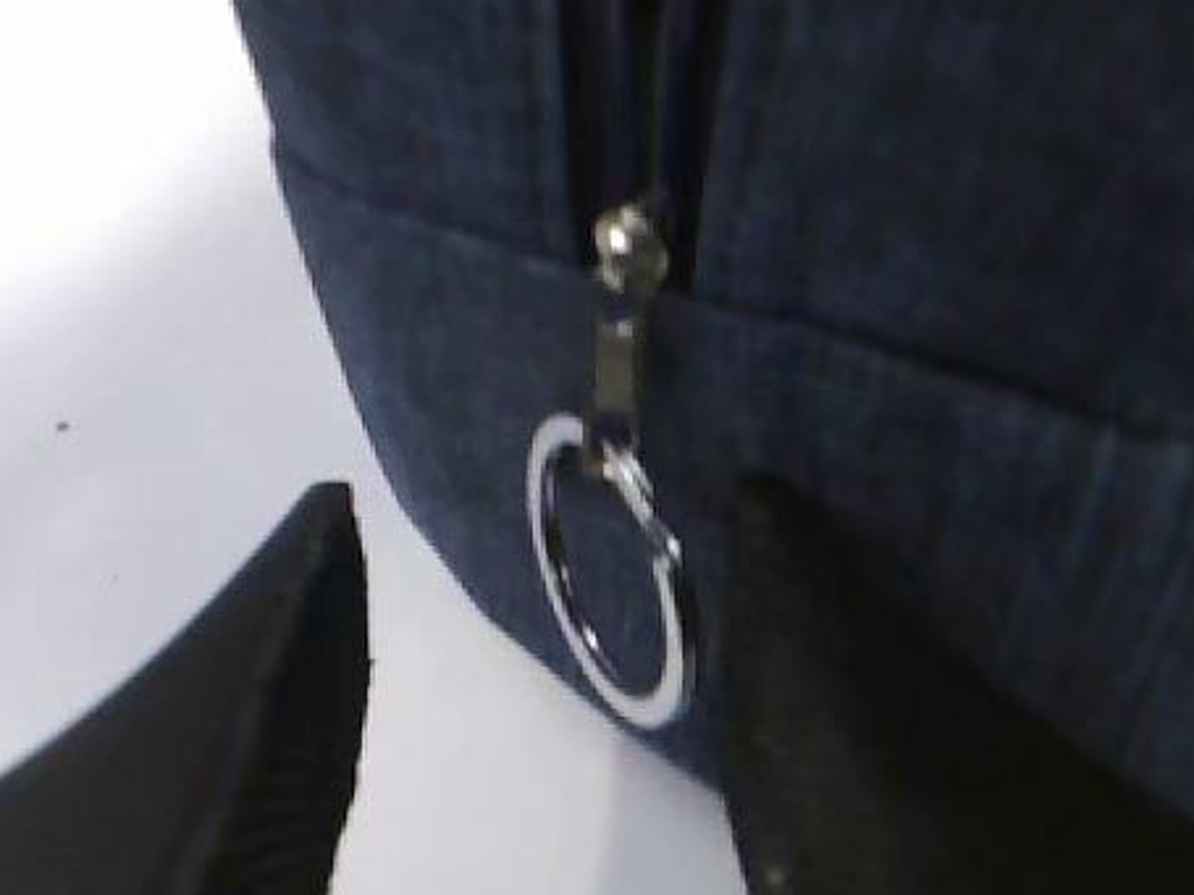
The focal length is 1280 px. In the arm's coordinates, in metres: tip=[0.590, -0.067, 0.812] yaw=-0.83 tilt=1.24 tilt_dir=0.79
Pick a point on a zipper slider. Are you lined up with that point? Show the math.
Zipper slider: at (631, 271)
Where the gripper would land if lowered straight down: (592, 857)
Gap right in the picture ≈ 0.012 m
Gap up in the picture ≈ 0.008 m
Picture right, in the arm's axes = (cos(yaw), sin(yaw)) = (cos(-0.83), sin(-0.83)) = (0.675, -0.738)
Picture up, in the arm's axes = (-sin(yaw), cos(yaw)) = (0.738, 0.675)
Move = gap right × picture right + gap up × picture up = 0.012 × (0.675, -0.738) + 0.008 × (0.738, 0.675) = (0.014, -0.003) m
Target = tip + move = (0.590, -0.067) + (0.014, -0.003) = (0.604, -0.070) m
Distance to move = √(0.014² + (-0.003)²) = 0.014 m
Lined up (within 0.02 m)? 0.014 < 0.02, so yes
